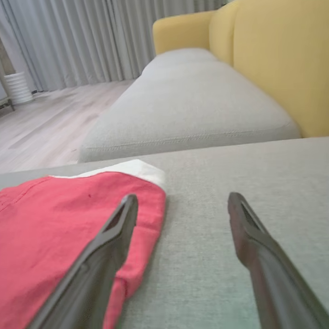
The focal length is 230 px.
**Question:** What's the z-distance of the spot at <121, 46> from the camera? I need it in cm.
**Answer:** 334.1

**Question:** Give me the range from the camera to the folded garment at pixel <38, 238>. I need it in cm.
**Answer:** 18.2

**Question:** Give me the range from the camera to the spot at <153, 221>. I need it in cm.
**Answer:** 19.9

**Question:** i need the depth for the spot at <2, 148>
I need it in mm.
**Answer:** 1695

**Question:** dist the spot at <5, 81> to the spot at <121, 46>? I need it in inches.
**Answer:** 60.2

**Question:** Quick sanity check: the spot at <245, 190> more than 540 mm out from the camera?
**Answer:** nope

